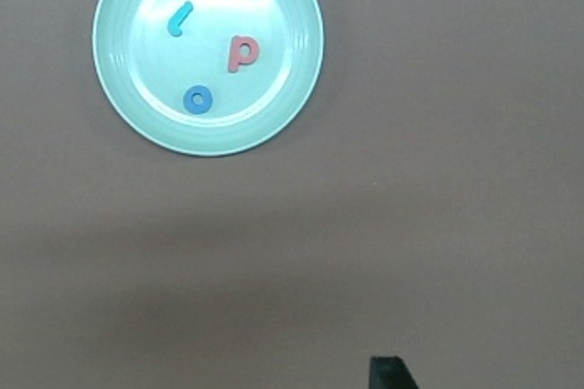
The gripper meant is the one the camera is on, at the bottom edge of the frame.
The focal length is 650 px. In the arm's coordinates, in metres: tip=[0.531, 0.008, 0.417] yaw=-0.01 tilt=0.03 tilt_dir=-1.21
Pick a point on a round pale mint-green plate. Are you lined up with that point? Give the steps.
Round pale mint-green plate: pixel (207, 19)
Spot straight below the gripper: (204, 142)
Offset right in the picture ≈ 0.004 m
Offset up in the picture ≈ 0.108 m
Picture right, in the arm's axes = (cos(yaw), sin(yaw)) = (cos(-0.01), sin(-0.01)) = (1.000, -0.010)
Picture up, in the arm's axes = (-sin(yaw), cos(yaw)) = (0.010, 1.000)
Move = offset right * picture right + offset up * picture up = 0.004 * (1.000, -0.010) + 0.108 * (0.010, 1.000) = (0.005, 0.108) m
Goal = tip + move = (0.531, 0.008) + (0.005, 0.108) = (0.536, 0.116) m
Length of the move = sqrt(0.005^2 + 0.108^2) = 0.108 m
Lined up (within 0.02 m)? 0.108 >= 0.02, so no
